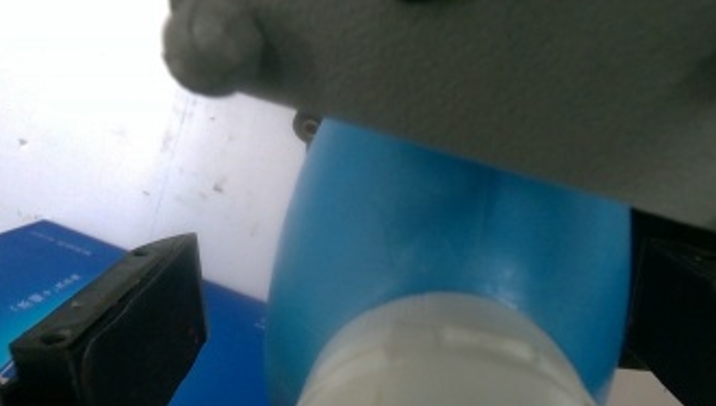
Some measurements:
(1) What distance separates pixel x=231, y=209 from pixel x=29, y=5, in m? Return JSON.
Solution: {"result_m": 0.200}
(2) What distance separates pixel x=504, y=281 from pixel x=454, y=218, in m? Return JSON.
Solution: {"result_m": 0.012}
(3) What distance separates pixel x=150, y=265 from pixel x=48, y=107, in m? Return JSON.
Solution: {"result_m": 0.347}
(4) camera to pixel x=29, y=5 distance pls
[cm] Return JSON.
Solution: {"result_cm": 34.3}
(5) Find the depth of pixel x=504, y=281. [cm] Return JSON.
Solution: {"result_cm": 7.3}
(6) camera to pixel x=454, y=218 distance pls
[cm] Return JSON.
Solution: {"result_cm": 7.5}
